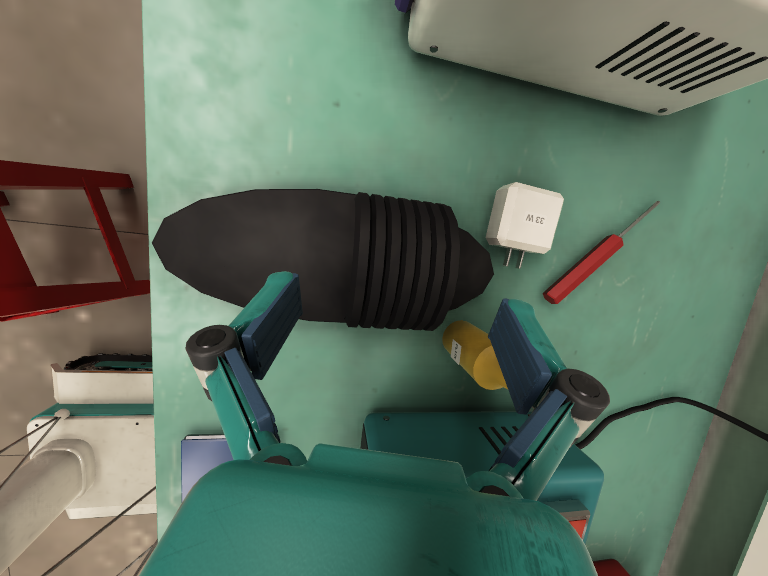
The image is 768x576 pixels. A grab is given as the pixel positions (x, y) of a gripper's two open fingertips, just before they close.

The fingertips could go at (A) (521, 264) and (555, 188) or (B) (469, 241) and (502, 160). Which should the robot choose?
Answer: A

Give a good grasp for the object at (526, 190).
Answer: [[515, 262], [516, 174]]

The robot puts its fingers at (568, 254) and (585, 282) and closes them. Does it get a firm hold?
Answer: Yes

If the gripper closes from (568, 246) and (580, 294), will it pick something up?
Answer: Yes

